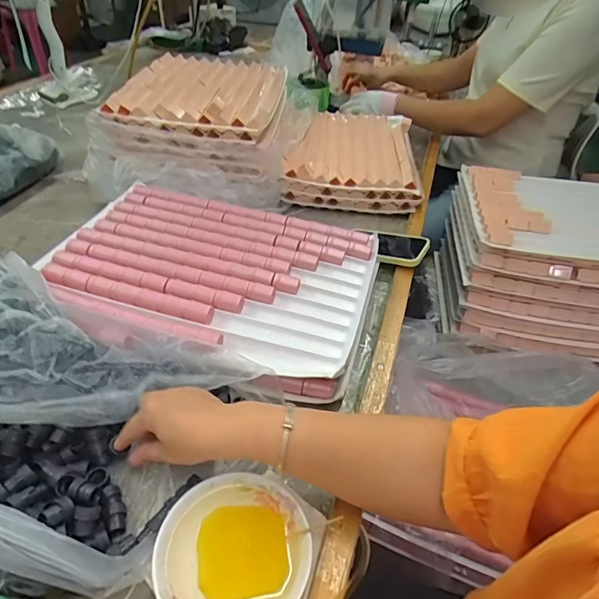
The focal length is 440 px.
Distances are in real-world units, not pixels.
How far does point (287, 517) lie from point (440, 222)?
2.872ft

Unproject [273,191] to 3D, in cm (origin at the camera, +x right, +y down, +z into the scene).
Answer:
(-4.9, -20.3, 81.6)

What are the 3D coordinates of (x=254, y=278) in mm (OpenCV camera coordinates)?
(-61, -28, 592)

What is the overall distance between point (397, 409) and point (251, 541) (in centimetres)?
42.5

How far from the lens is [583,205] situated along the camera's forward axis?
0.881m

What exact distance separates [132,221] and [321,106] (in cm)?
66.1

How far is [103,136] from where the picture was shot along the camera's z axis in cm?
78.2

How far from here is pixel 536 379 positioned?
82.4 centimetres

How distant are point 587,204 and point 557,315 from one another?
9.85 inches

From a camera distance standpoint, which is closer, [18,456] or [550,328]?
[18,456]

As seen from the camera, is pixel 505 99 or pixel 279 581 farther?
pixel 505 99

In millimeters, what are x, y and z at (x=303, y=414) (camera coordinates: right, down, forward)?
(4, 105, 398)

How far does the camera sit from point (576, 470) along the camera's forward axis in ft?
0.835

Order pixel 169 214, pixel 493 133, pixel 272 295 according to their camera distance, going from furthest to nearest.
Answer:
pixel 493 133
pixel 169 214
pixel 272 295

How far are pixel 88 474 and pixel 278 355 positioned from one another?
0.756ft

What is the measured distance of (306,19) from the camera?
99.6cm

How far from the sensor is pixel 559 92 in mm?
1011

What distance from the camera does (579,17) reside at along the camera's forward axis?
0.955m

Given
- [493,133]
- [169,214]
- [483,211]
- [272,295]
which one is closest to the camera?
[272,295]

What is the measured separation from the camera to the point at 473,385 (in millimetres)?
845

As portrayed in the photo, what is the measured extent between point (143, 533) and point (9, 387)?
0.626ft

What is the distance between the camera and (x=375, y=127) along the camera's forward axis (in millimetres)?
1037

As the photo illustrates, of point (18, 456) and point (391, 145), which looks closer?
point (18, 456)
